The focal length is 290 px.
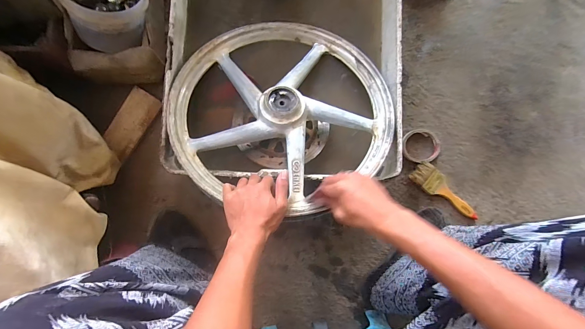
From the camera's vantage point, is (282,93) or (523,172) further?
(523,172)

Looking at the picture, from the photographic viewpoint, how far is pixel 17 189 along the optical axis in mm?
408

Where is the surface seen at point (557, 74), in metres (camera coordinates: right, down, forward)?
(0.685, -0.234, 0.777)

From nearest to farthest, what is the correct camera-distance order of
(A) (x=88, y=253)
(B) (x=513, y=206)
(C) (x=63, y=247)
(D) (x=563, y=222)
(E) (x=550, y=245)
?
1. (E) (x=550, y=245)
2. (D) (x=563, y=222)
3. (C) (x=63, y=247)
4. (A) (x=88, y=253)
5. (B) (x=513, y=206)

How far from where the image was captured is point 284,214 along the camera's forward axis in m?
0.47

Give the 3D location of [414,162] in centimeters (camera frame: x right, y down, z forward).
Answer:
(29.1, -0.5, 70.0)

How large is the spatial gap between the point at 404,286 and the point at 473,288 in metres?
0.26

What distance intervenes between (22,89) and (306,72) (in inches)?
19.92

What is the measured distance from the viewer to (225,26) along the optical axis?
2.383 ft

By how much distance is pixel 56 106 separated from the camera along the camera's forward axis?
19.30 inches

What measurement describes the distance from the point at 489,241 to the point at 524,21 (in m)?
0.66

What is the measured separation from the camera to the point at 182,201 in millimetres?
657

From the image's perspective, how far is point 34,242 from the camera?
0.40m

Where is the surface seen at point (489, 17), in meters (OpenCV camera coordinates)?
(0.532, -0.397, 0.804)

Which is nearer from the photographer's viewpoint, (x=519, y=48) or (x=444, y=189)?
(x=444, y=189)

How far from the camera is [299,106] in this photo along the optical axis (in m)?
0.57

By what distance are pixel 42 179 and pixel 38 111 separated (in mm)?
116

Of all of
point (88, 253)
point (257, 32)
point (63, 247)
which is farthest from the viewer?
point (257, 32)

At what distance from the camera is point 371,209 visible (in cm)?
41.0

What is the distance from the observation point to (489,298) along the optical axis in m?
0.30

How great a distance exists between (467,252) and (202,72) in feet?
1.86

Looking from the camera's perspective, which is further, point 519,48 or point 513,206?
point 519,48

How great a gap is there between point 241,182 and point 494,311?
0.38 m
